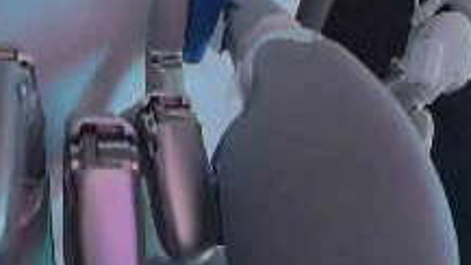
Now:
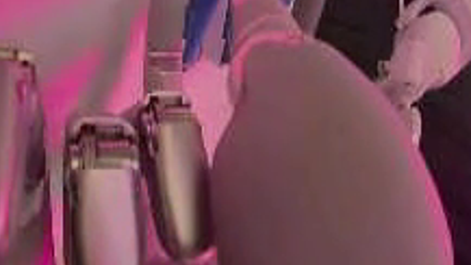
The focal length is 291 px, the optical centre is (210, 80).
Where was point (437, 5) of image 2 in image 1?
[454, 4]
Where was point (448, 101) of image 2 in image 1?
[460, 105]
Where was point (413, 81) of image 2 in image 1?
[427, 82]
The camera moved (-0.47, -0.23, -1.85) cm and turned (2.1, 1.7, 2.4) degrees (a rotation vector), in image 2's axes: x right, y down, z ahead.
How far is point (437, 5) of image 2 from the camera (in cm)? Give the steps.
Match in image 1: (454, 4)
Lens distortion: too large to triangulate
Depth ≈ 35.2 cm
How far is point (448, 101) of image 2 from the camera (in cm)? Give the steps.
Match in image 1: (460, 105)
Lens distortion: too large to triangulate
Depth ≈ 147.9 cm
